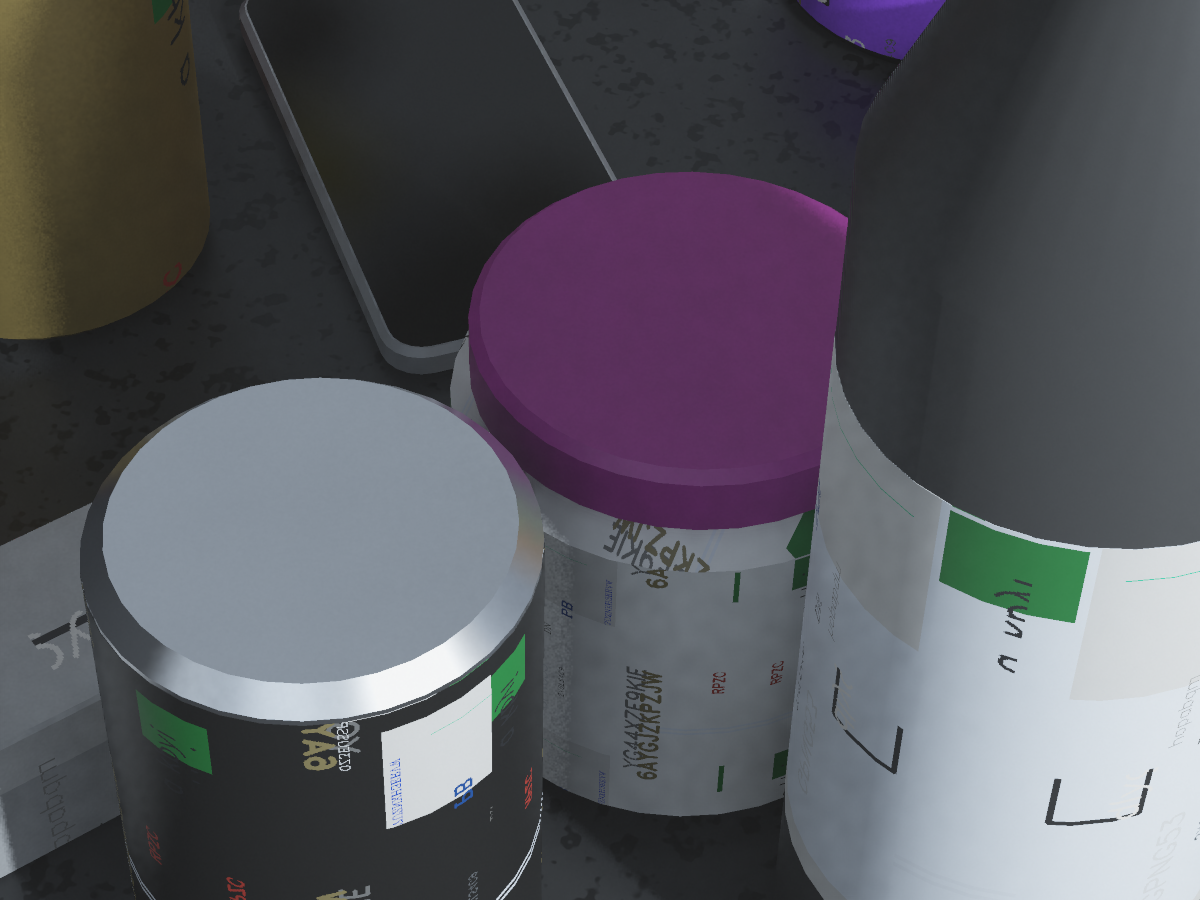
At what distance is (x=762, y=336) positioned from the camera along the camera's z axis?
19.61 inches

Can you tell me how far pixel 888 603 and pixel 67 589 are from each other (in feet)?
0.599

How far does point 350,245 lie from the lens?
0.644 m

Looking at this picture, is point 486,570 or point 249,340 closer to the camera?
point 486,570

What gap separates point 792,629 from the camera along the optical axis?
50.2 centimetres

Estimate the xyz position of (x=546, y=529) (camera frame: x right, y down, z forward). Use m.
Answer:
(-0.009, 0.014, 0.491)

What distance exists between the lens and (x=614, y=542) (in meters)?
0.487

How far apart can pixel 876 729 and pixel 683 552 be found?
0.196 ft

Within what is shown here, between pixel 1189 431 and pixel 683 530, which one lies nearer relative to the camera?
pixel 1189 431

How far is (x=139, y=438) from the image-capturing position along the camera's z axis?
61.1 cm

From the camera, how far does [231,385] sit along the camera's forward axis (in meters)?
0.623

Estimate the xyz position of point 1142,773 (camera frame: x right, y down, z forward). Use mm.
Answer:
(83, 50, 431)

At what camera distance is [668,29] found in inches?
28.21

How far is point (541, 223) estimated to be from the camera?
51.8 centimetres

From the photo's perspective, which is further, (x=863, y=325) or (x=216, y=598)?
(x=216, y=598)

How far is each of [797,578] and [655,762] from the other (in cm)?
5.4

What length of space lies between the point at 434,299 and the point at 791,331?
0.151 m
